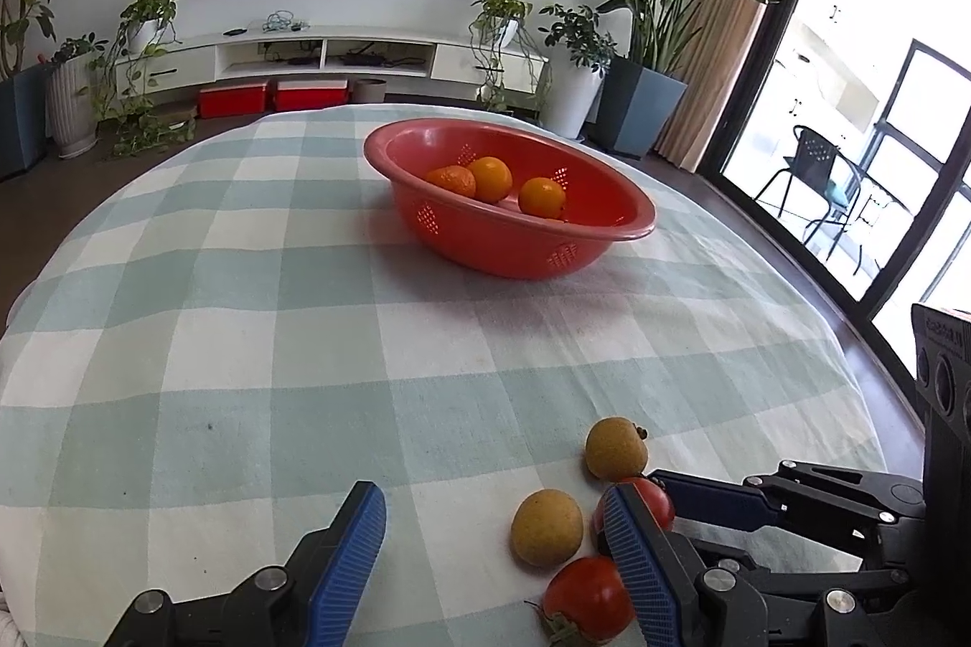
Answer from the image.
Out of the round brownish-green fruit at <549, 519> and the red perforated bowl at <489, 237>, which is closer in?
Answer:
The round brownish-green fruit.
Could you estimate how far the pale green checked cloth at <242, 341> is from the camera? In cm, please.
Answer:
19 centimeters.
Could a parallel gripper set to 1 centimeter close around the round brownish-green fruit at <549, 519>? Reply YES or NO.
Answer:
NO.
